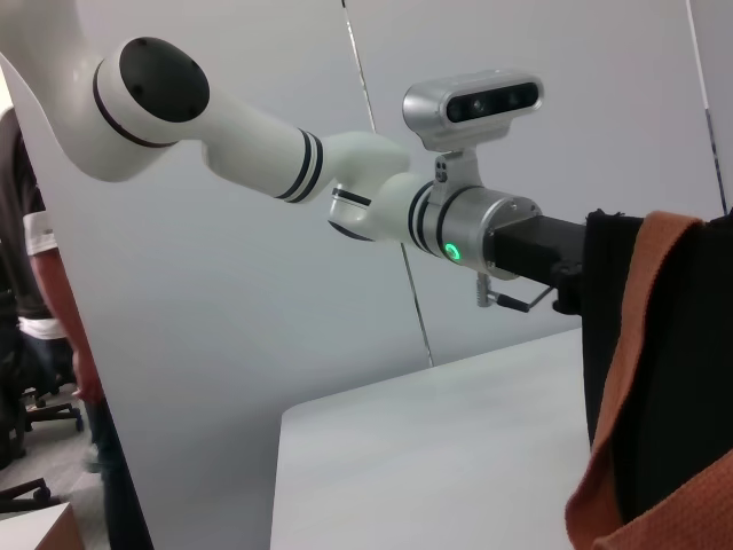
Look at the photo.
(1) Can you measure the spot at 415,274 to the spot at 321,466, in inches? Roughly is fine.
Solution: 12
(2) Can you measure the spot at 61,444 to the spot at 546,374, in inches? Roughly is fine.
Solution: 116
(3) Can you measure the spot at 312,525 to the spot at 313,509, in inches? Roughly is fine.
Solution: 1
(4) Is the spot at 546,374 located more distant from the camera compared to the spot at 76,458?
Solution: no
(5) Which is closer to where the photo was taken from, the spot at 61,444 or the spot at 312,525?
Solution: spot at 312,525
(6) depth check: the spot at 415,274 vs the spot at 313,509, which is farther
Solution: spot at 415,274
